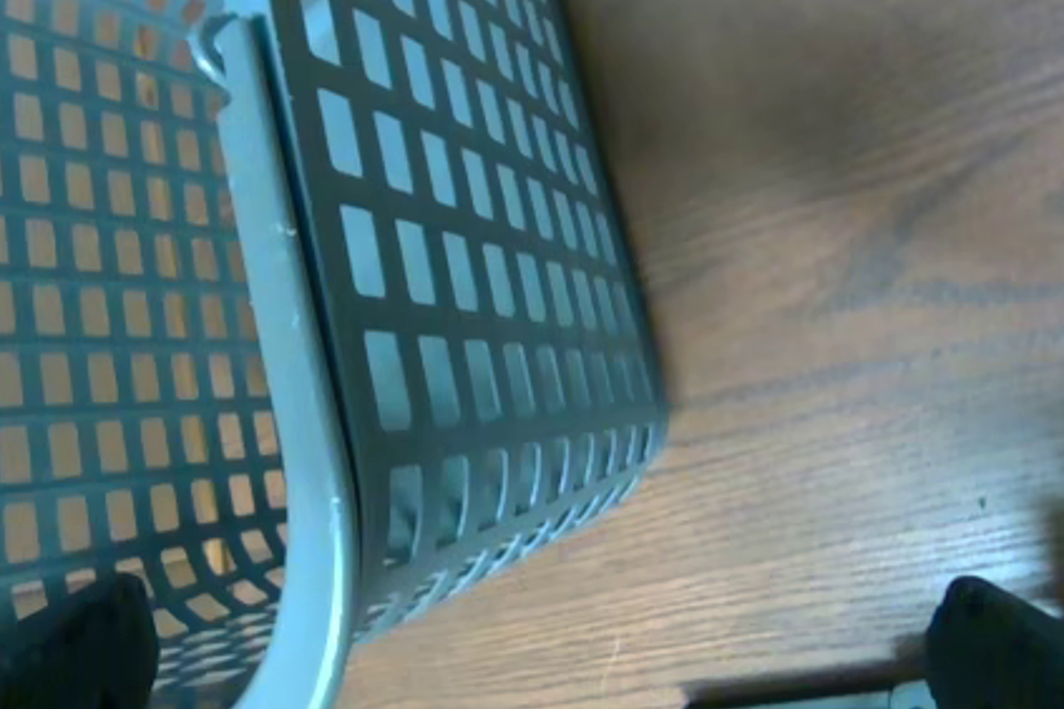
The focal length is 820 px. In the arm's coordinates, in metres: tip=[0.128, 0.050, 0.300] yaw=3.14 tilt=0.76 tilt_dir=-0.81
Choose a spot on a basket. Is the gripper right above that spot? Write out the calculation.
Basket: pixel (240, 358)
Spot straight below the gripper: (921, 456)
Error right in the image ~ -0.305 m
Error up in the image ~ 0.042 m
Image right, in the arm's axes = (cos(yaw), sin(yaw)) = (cos(3.14), sin(3.14)) = (-1.000, 0.002)
Image up, in the arm's axes = (-sin(yaw), cos(yaw)) = (-0.002, -1.000)
Move = error right * image right + error up * image up = -0.305 * (-1.000, 0.002) + 0.042 * (-0.002, -1.000) = (0.305, -0.043) m
New position = tip + move = (0.128, 0.050) + (0.305, -0.043) = (0.433, 0.007) m
Distance to move = sqrt(0.305**2 + (-0.043)**2) = 0.308 m
Lined up (within 0.02 m)? 0.308 >= 0.02, so no
